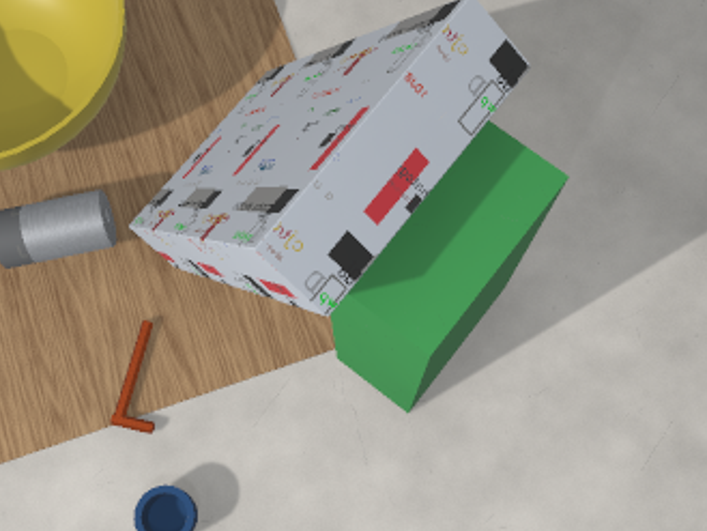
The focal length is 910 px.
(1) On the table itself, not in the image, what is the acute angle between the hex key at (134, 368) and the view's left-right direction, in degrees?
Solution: 77 degrees
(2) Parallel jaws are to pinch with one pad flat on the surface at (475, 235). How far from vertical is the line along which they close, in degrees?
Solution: 0 degrees
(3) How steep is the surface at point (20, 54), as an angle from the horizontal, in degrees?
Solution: 0 degrees
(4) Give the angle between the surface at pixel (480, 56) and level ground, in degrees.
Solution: 32 degrees
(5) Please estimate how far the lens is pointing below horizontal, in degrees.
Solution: 74 degrees
